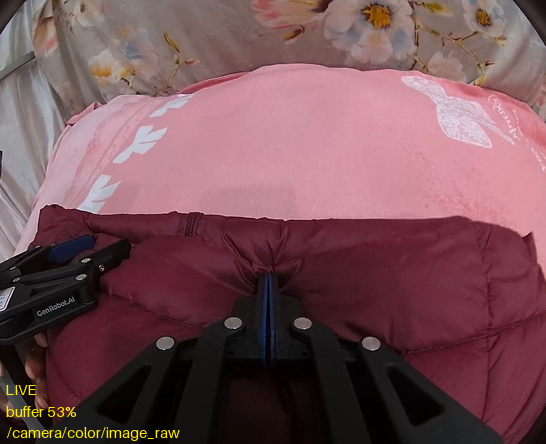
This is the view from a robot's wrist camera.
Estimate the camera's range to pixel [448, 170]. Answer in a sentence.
Pixel [448, 170] has a depth from the camera of 18.1 centimeters.
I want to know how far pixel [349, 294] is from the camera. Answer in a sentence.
Measured from the camera, pixel [349, 294] is 10.1 centimeters away.
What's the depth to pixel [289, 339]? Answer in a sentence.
The depth of pixel [289, 339] is 7.2 centimeters.
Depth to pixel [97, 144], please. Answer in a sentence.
The depth of pixel [97, 144] is 35.7 centimeters.
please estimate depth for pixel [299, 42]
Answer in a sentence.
The estimated depth of pixel [299, 42] from the camera is 36.5 centimeters.
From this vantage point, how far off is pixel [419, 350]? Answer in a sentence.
The camera is separated from pixel [419, 350] by 8.0 centimeters.
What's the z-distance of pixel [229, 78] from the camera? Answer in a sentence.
Measured from the camera, pixel [229, 78] is 46.1 centimeters away.
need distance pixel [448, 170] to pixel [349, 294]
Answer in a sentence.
Measured in 3D, the distance from pixel [448, 170] to pixel [349, 294] is 20.0 centimeters.
